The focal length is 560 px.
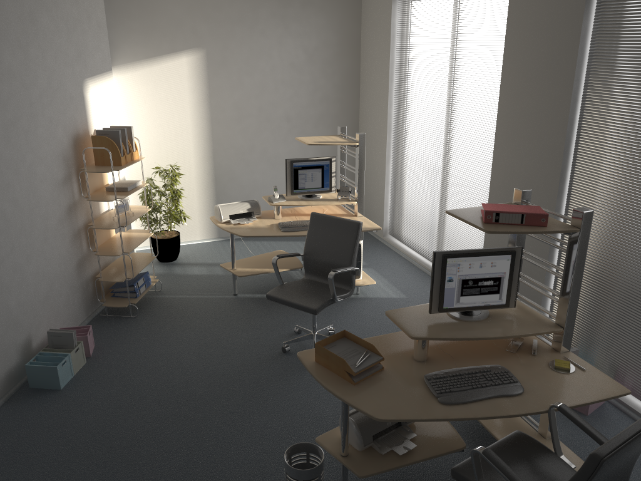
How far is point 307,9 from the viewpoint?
6.63 metres

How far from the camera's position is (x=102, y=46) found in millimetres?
5177

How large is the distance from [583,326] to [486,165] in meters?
1.67

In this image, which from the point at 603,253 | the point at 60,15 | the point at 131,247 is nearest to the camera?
the point at 603,253

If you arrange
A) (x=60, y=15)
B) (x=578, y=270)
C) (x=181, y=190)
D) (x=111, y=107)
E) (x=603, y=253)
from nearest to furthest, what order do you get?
1. (x=578, y=270)
2. (x=603, y=253)
3. (x=60, y=15)
4. (x=111, y=107)
5. (x=181, y=190)

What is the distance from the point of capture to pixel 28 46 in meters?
4.09

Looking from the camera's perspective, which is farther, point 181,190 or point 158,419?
point 181,190

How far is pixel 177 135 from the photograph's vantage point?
21.5ft

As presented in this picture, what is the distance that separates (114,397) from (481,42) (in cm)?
418

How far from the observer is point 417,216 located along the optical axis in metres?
6.31

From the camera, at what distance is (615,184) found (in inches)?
148

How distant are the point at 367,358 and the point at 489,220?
99cm

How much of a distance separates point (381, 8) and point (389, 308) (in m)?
3.49

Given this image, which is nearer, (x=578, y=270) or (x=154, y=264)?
(x=578, y=270)

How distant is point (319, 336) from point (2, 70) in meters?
3.03

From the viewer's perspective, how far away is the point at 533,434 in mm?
3381

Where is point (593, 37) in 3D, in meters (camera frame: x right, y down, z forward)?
(1.86, -1.38, 3.78)

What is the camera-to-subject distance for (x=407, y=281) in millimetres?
5889

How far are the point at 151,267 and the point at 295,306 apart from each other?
2.68 m

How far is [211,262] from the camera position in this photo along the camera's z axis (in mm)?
6419

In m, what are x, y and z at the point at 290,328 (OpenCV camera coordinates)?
(-0.26, 0.78, 4.93)

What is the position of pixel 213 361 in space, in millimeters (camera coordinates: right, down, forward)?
(-856, 961, 4426)

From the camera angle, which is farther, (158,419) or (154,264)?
(154,264)
